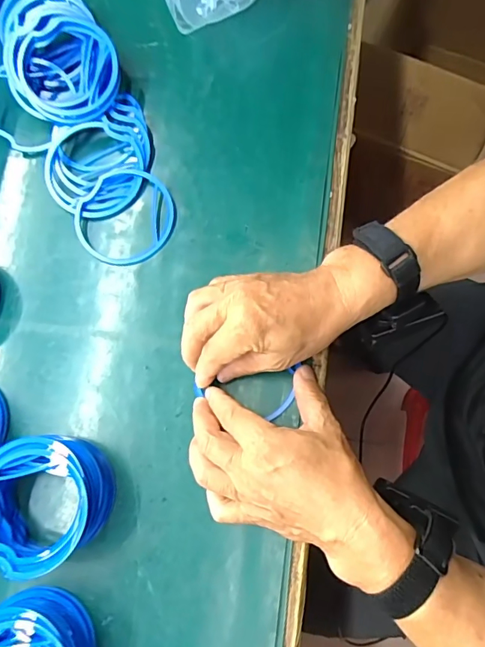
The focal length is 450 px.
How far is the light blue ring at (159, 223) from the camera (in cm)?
42.1
